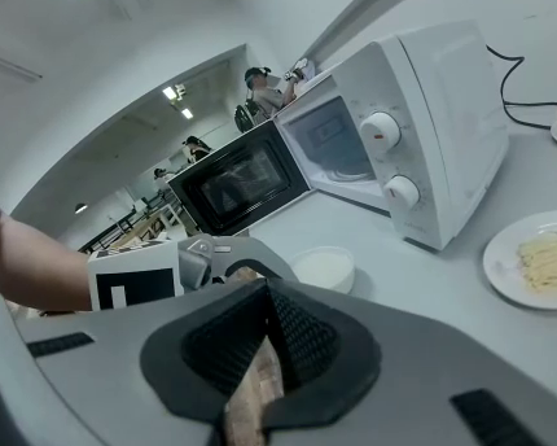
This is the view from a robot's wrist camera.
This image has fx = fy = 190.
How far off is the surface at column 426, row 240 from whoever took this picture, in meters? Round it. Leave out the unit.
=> 0.22
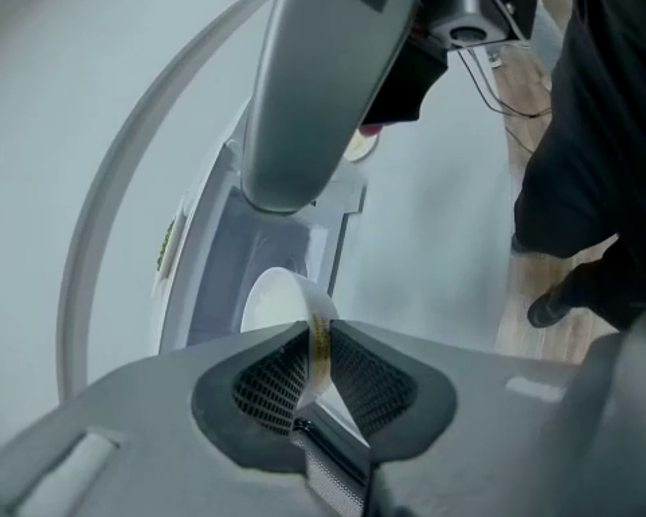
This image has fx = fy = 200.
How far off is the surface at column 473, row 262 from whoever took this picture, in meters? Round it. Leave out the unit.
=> 0.22
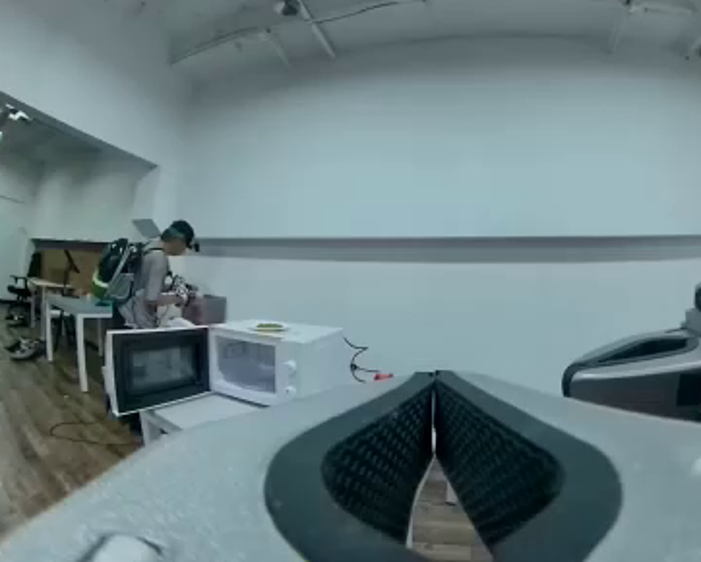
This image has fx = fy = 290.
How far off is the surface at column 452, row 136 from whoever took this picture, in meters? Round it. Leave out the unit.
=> 1.69
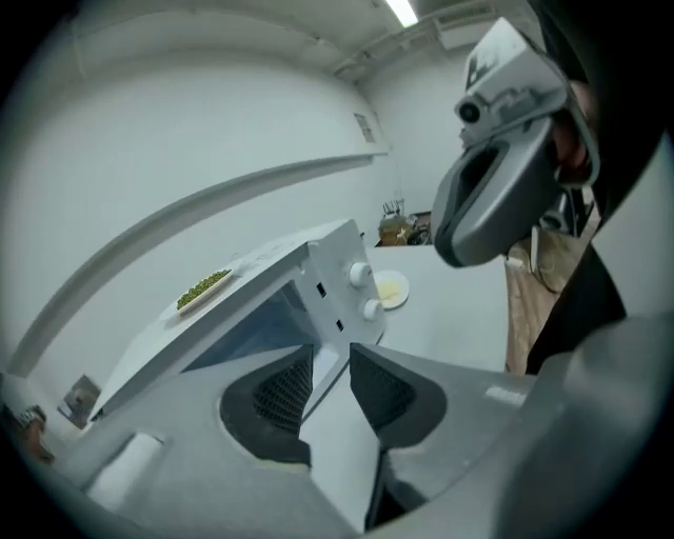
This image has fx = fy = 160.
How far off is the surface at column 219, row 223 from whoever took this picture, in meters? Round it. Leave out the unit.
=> 0.97
